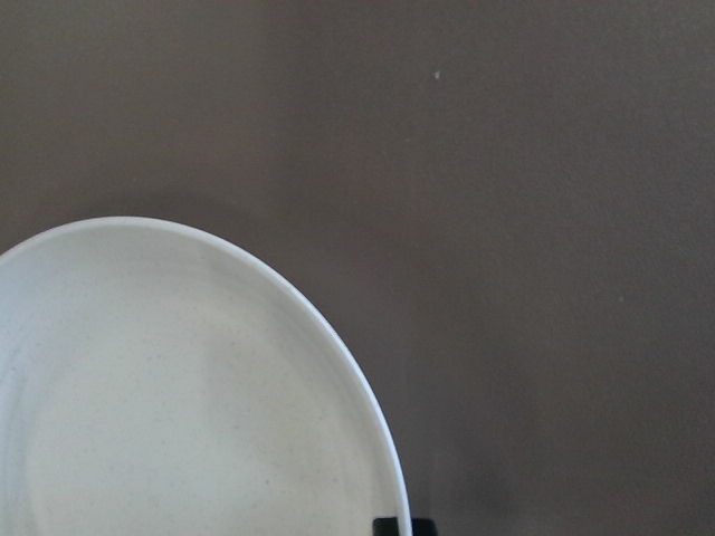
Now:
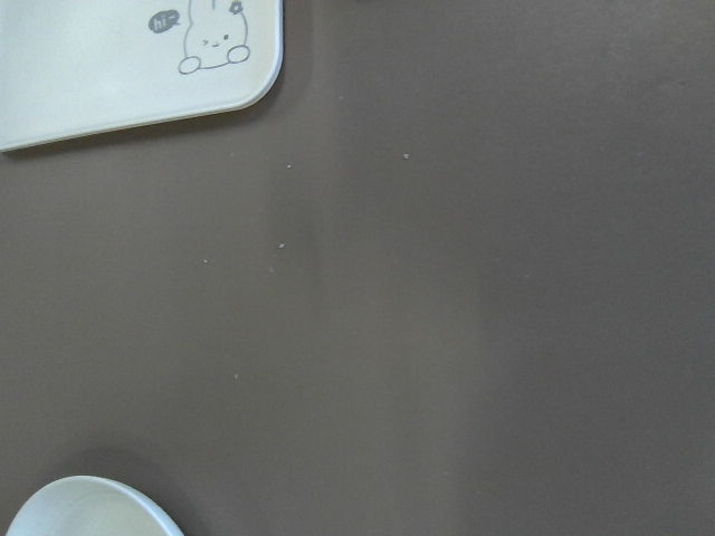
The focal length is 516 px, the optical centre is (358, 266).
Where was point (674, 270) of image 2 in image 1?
out of view
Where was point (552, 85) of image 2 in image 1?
out of view
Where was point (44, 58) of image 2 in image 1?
out of view
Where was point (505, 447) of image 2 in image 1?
out of view
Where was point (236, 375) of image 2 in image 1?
[435, 75]
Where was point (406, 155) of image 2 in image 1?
out of view
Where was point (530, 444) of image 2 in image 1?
out of view
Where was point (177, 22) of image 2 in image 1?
out of view
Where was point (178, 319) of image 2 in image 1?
out of view
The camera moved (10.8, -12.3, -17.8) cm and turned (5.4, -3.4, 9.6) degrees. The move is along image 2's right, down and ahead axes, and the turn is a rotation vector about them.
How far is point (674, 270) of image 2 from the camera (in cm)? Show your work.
In image 1: out of view, so can't triangulate
Depth by eye ~ 25.5 cm
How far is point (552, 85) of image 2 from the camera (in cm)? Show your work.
In image 1: out of view, so can't triangulate
Depth by eye ~ 27.9 cm
